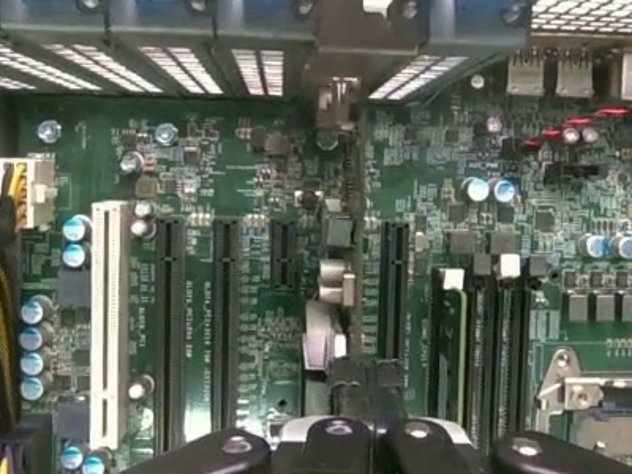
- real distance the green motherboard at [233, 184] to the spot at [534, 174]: 4 inches.
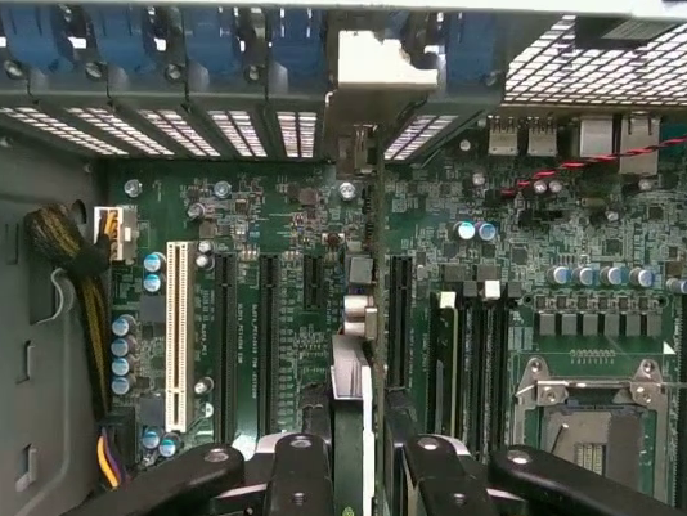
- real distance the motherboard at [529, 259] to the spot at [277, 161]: 5 inches.
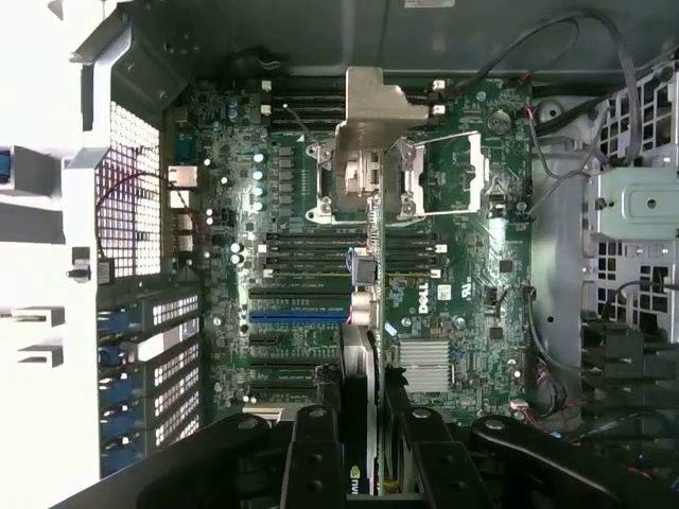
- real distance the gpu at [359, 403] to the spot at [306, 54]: 11 inches.
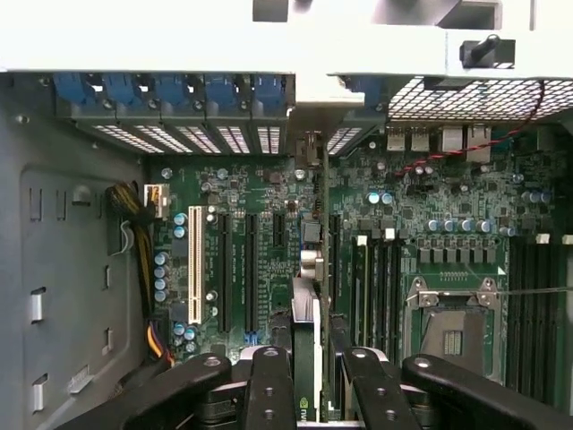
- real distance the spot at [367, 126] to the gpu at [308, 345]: 4 inches.
